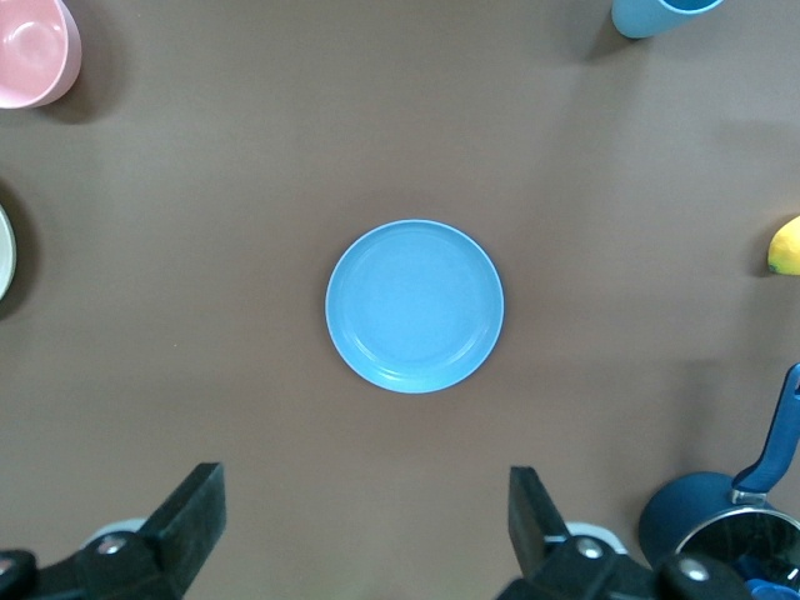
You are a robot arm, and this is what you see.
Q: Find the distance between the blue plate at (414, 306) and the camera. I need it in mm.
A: The estimated depth of the blue plate at (414, 306) from the camera is 554 mm.
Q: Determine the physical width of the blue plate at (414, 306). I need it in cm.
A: From the image, the width of the blue plate at (414, 306) is estimated at 19.9 cm.
